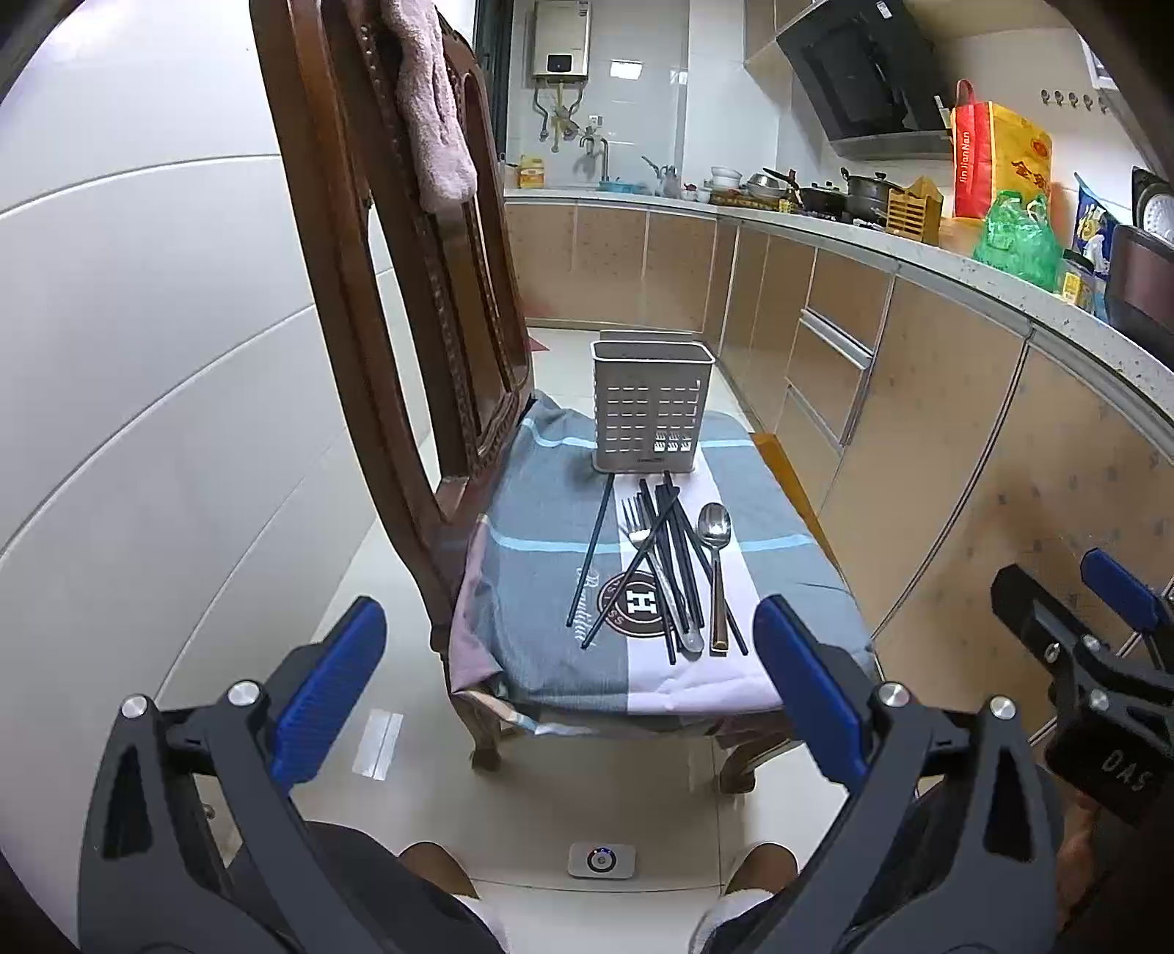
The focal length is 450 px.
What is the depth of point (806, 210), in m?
1.424
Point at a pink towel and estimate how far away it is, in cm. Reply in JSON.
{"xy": [434, 111], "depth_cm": 26.8}
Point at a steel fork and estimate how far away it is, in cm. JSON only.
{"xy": [637, 522], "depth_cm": 50.3}
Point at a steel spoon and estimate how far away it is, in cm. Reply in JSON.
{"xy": [716, 540], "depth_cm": 47.0}
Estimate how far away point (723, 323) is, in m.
1.986
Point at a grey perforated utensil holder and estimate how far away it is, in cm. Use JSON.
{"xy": [651, 404], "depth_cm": 53.1}
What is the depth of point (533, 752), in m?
0.641
